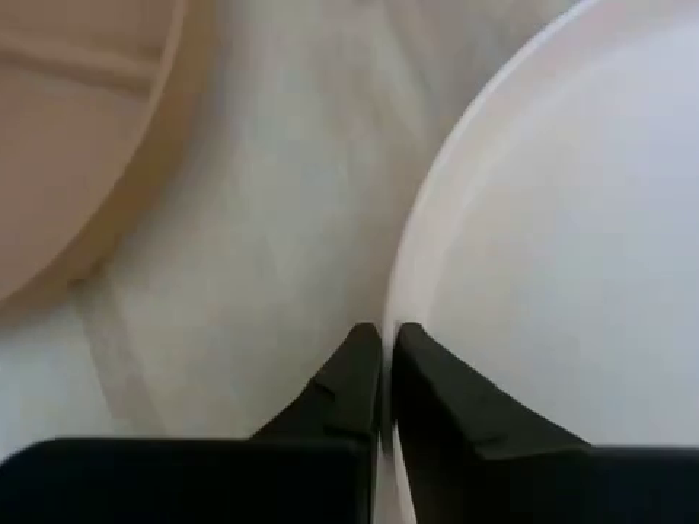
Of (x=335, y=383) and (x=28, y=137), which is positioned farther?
(x=28, y=137)

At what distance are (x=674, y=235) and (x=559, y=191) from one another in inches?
1.13

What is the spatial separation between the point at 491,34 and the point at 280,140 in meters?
0.059

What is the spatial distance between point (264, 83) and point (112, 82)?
0.041 m

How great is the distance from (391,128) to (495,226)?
3.6cm

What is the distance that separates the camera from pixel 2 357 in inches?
4.79

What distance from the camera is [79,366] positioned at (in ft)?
0.394

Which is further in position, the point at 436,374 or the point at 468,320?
the point at 468,320

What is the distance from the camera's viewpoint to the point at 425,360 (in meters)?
0.084

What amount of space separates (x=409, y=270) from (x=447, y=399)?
4.8cm

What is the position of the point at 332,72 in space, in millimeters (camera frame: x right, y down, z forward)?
(-4, -49, 121)

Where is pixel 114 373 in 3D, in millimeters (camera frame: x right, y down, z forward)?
(-62, 29, 120)

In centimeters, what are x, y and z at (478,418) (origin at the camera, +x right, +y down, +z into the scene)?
(1.7, 2.1, 6.4)

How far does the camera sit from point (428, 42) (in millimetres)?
120

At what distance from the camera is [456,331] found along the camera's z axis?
0.382 feet

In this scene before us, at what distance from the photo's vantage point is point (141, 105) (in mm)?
122

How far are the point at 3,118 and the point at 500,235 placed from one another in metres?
0.137

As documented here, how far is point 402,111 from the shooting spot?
11.9 centimetres

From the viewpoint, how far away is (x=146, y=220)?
0.398ft

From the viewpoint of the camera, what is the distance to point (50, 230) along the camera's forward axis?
0.122 m
